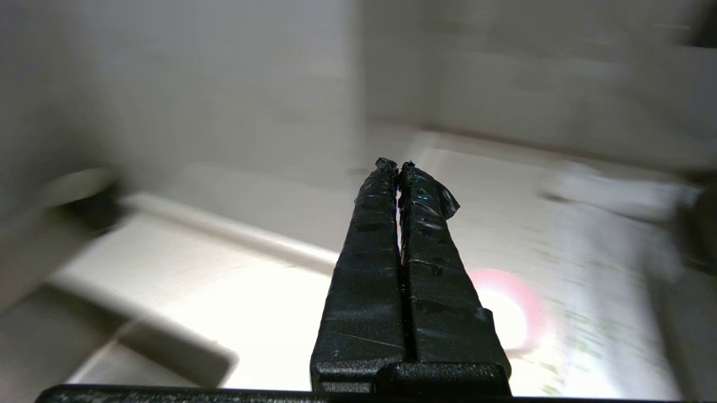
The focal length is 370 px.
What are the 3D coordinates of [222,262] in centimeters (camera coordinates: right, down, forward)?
(-22.1, 9.2, 59.5)

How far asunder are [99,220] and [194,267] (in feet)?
0.748

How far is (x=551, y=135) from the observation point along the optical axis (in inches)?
29.81

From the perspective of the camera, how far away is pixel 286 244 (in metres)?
0.603

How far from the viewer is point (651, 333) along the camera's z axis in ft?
1.522

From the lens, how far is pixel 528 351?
458mm

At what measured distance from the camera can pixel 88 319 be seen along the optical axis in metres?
0.580

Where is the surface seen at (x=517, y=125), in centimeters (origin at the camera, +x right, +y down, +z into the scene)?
(33.7, -17.1, 77.0)

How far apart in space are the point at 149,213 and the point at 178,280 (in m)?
0.175

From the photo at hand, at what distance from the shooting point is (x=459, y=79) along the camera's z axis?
2.472ft

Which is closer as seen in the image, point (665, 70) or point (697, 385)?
point (697, 385)

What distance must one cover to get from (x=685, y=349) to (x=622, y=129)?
1.403 ft

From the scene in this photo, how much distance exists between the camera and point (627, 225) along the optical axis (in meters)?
0.587

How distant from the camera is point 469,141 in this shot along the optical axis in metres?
0.805

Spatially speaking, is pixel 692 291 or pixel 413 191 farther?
pixel 692 291

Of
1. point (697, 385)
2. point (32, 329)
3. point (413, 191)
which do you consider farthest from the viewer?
point (32, 329)

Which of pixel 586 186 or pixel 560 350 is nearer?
pixel 560 350

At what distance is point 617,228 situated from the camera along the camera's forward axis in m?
0.586

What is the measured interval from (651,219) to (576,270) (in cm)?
17.7

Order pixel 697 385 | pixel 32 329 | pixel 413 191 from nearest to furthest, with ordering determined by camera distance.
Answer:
pixel 413 191 → pixel 697 385 → pixel 32 329

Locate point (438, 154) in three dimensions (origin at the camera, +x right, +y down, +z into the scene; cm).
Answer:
(16.4, -10.4, 74.4)

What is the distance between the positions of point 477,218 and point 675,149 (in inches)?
16.88

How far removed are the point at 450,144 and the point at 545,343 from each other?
46.5 cm
